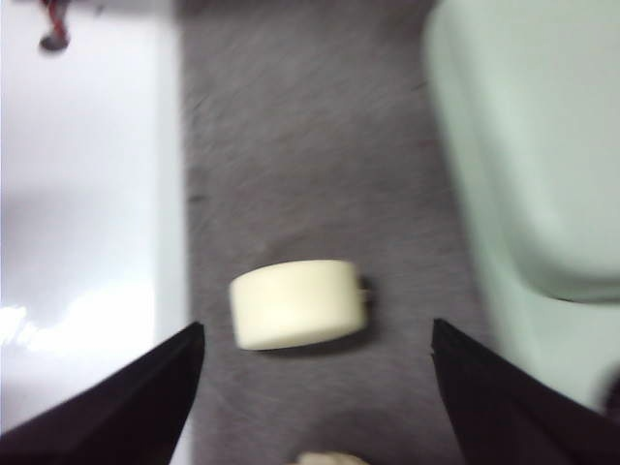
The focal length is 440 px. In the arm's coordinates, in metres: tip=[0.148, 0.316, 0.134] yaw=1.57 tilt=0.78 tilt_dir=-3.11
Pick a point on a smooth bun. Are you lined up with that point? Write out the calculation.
Smooth bun: at (298, 303)
Where the gripper would land if lowered vertically: (322, 372)
Offset right in the picture ~ -0.011 m
Offset up in the picture ~ 0.025 m
Picture right, in the arm's axes = (cos(yaw), sin(yaw)) = (cos(1.57), sin(1.57)) = (0.001, 1.000)
Picture up, in the arm's axes = (-sin(yaw), cos(yaw)) = (-1.000, 0.001)
Move = offset right * picture right + offset up * picture up = -0.011 * (0.001, 1.000) + 0.025 * (-1.000, 0.001) = (-0.025, -0.011) m
Goal = tip + move = (0.148, 0.316) + (-0.025, -0.011) = (0.123, 0.305) m
Distance to move = sqrt((-0.025)**2 + (-0.011)**2) = 0.027 m
Lined up (within 0.02 m)? 0.027 >= 0.02, so no
